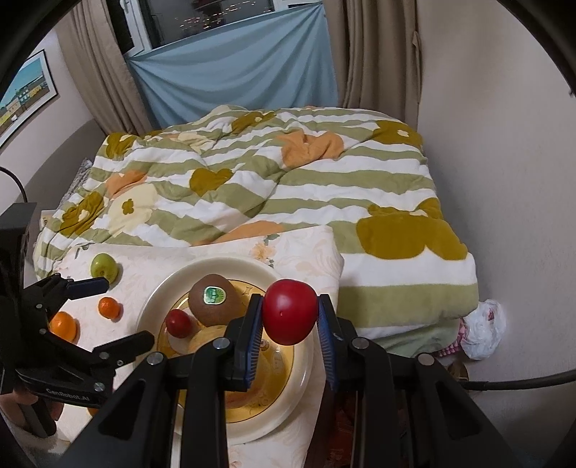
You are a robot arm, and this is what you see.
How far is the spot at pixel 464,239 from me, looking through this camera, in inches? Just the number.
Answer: 23.0
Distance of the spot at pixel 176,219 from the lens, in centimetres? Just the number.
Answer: 62.0
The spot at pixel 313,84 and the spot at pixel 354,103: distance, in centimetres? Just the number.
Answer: 29.3
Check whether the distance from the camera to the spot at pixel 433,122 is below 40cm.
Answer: no
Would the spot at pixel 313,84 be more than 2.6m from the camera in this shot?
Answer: no
